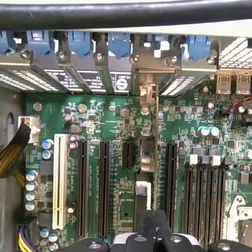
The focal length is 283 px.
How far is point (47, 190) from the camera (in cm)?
26.4
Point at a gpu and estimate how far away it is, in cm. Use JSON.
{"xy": [145, 183], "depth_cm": 20.0}
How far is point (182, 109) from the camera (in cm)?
26.6
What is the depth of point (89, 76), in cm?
18.6
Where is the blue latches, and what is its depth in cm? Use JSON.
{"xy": [80, 40], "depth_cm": 13.9}
